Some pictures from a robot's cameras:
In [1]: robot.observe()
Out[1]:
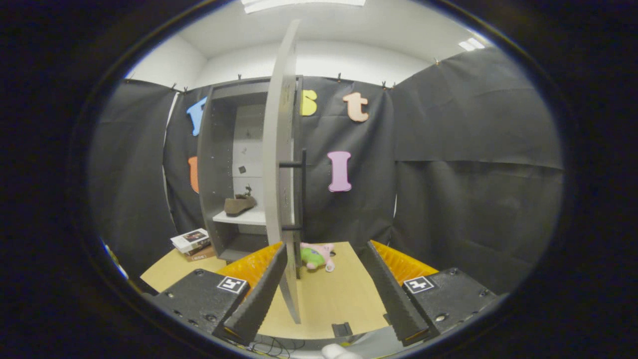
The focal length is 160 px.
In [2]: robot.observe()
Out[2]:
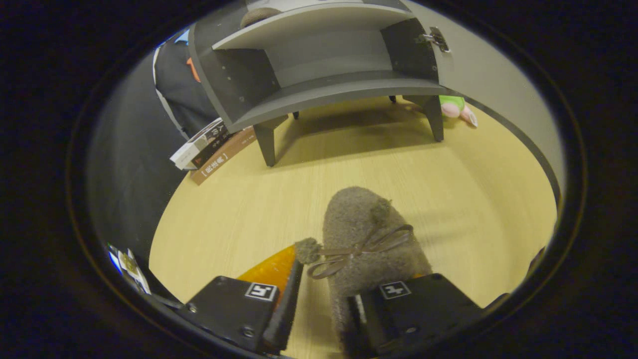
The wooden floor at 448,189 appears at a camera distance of 18.4 centimetres.
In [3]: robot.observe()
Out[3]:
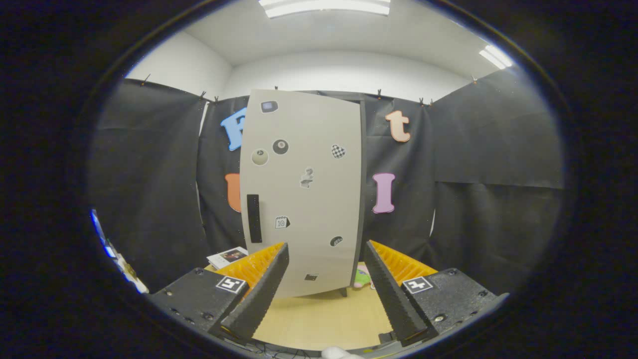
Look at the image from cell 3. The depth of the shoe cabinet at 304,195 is 41.1 centimetres.
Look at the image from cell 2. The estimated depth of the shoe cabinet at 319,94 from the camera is 22.1 centimetres.
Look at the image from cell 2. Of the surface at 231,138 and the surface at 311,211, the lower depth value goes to the surface at 311,211.
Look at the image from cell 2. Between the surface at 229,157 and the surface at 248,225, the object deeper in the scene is the surface at 229,157.
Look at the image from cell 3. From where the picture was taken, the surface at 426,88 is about 101.3 centimetres away.
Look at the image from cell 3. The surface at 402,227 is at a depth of 100.4 centimetres.
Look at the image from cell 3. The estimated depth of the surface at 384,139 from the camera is 103.5 centimetres.
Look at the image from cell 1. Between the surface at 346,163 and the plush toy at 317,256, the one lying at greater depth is the surface at 346,163.
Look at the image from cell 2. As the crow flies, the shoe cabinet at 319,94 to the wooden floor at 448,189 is 26.0 centimetres.
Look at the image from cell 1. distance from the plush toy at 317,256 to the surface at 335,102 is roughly 113.0 centimetres
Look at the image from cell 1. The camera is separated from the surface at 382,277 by 9.1 centimetres.
